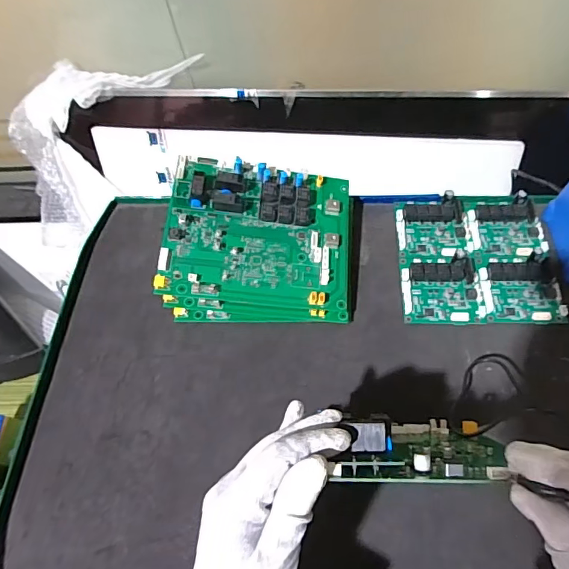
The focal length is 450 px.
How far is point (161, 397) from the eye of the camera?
48.2cm

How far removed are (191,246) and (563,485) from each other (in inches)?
15.79

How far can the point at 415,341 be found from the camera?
48.8 centimetres

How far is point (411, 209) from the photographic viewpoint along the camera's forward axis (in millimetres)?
566

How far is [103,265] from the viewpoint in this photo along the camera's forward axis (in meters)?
0.58

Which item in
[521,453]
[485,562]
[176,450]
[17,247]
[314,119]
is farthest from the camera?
[17,247]

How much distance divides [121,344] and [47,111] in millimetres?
595

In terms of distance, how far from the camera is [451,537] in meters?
0.39

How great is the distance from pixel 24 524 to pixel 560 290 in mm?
604

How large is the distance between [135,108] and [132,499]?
2.340 feet

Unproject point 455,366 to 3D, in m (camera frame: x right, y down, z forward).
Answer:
(0.186, 0.089, 0.466)

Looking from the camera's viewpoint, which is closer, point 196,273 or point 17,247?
point 196,273

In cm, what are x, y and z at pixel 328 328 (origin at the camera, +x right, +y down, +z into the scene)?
(5.2, 5.1, 51.0)

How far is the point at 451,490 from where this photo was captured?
401mm

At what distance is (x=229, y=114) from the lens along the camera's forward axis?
2.858 ft

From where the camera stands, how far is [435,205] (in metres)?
0.57

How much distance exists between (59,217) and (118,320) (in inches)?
22.13

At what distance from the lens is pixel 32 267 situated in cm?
132.8

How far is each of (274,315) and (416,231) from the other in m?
0.21

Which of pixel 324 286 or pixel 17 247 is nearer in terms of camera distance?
pixel 324 286

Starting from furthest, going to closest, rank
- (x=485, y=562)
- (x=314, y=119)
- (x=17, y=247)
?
(x=17, y=247) → (x=314, y=119) → (x=485, y=562)

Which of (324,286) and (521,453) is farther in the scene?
(324,286)

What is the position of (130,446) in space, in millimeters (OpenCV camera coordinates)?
(-149, 160, 458)
